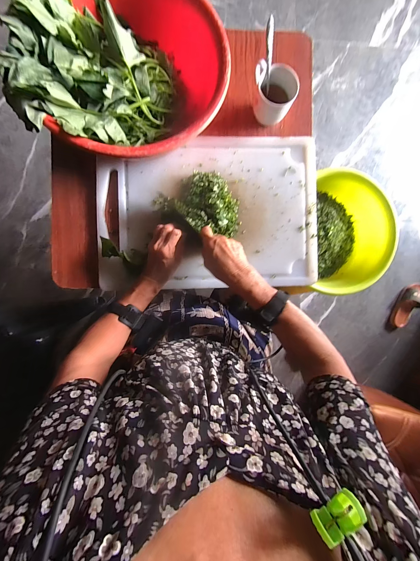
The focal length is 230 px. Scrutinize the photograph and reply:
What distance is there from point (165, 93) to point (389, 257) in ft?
2.448

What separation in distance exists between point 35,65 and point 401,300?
160.0 cm

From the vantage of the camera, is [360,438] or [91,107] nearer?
[360,438]

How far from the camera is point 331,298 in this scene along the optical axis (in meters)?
1.121

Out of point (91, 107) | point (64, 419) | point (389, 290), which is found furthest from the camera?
point (389, 290)

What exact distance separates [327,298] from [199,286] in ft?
2.795

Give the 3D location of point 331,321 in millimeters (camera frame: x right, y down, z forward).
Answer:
(597, 203, 1113)

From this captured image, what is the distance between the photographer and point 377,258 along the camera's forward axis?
72.3 cm

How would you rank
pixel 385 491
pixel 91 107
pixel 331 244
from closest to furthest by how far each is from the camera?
pixel 385 491 → pixel 91 107 → pixel 331 244

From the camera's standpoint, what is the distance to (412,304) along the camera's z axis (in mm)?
1195

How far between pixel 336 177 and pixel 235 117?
1.276 ft

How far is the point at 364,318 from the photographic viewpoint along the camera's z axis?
1.159 metres

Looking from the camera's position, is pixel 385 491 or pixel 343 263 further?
pixel 343 263

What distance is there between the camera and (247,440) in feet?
0.721

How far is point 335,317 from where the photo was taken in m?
1.118

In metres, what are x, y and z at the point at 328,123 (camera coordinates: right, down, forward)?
(0.561, -0.740, 1.073)

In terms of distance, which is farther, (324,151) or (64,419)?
(324,151)

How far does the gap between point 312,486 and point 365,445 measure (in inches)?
4.26

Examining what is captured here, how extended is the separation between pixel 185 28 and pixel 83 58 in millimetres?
223

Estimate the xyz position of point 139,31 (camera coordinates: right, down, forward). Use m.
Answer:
(-0.145, -0.510, 0.465)

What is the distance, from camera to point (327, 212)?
69.3 cm

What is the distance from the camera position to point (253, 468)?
191 millimetres

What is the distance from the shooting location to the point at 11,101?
37.6cm
